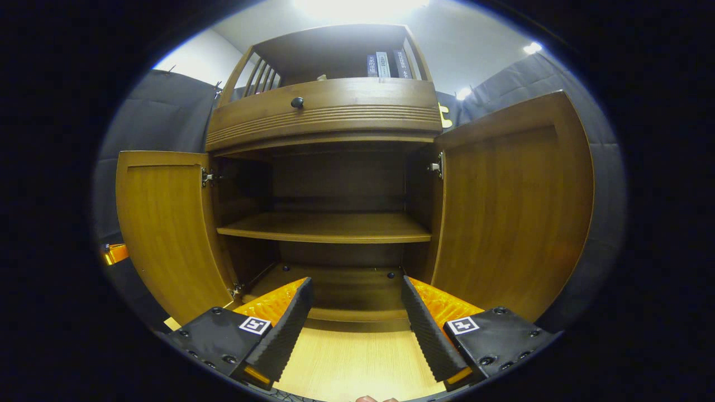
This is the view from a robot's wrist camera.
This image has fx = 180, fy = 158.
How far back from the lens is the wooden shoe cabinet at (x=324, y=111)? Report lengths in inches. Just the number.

11.4

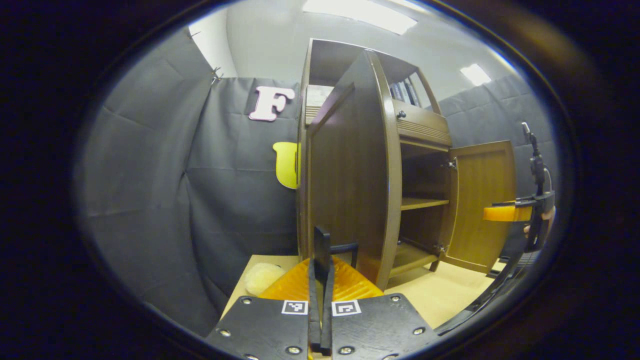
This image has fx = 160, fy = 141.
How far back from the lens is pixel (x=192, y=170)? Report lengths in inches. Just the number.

6.2

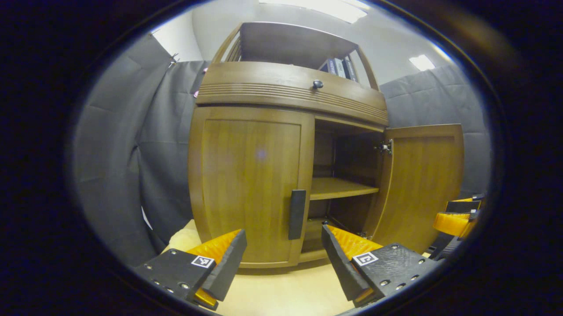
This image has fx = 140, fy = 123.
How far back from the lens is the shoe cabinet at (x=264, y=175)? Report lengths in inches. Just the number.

13.0

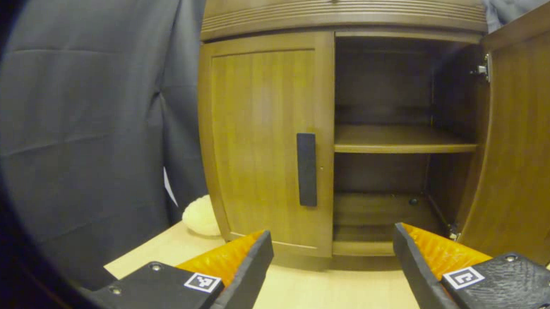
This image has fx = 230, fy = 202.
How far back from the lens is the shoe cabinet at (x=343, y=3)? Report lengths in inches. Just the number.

11.7

